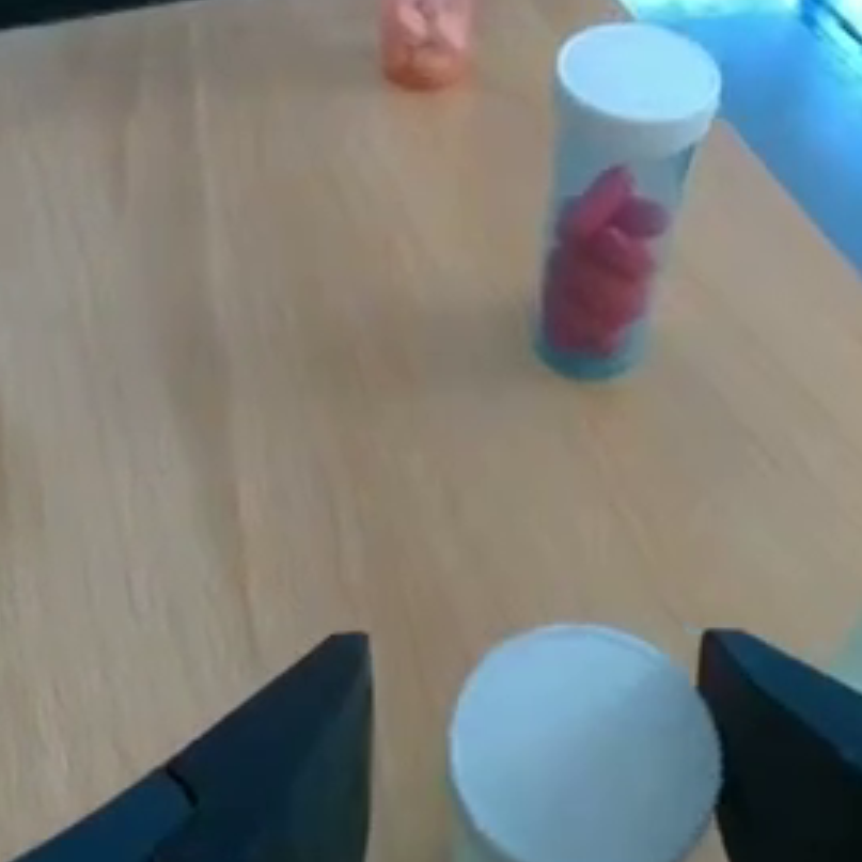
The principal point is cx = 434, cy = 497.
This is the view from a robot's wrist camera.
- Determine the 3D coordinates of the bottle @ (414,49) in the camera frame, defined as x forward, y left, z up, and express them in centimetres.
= (25.6, 1.0, 10.9)
